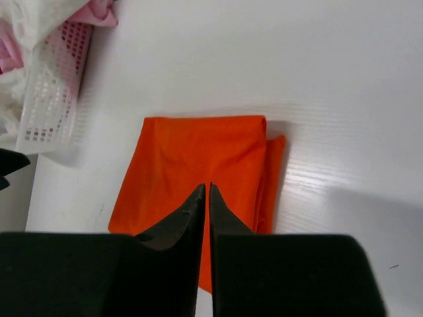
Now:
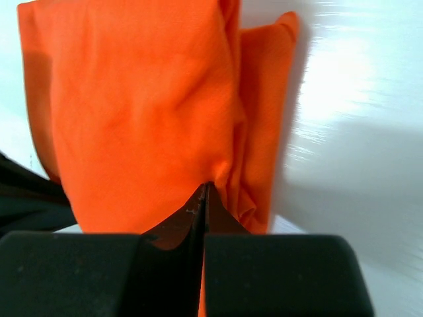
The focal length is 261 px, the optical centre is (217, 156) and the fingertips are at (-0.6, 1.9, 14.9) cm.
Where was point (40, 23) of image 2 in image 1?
[157, 126]
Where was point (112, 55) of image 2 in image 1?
[204, 141]
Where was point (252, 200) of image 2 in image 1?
[264, 217]
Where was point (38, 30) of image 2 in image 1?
[154, 130]
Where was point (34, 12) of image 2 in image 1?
[154, 122]
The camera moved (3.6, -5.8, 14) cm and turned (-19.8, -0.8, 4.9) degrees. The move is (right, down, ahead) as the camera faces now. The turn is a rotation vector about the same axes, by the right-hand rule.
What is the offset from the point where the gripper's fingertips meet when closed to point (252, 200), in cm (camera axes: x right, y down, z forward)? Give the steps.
In image 1: (264, 217)
Lens distortion: small
Corrected for the turn = (264, 217) rotated by (19.8, 0.8, -4.9) degrees = (268, 121)
Shift in y = 121 - 200 = -79 px
Pixels from centre = 121 - 156 = -35 px
Depth = (focal length × move down - pixels from centre × move ahead) / shift = (261 × (-5.8) - (-35) × 14) / (-79) = (-1513.8 - (-490)) / (-79) = -1023.8 / (-79) = 13.0 cm
Right of the camera = (x - centre x) × depth / focal length = (252 - 217) × 13.0 / 261 = 1.7 cm
Down from the camera = (y - centre y) × depth / focal length = (200 - 156) × 13.0 / 261 = 2.2 cm
From the fingertips = (right, down, depth) - fingertips = (1.7, 2.2, 13.0) - (-0.6, 1.9, 14.9) = (2.3, 0.3, -1.9) cm
Between the fingers? maybe
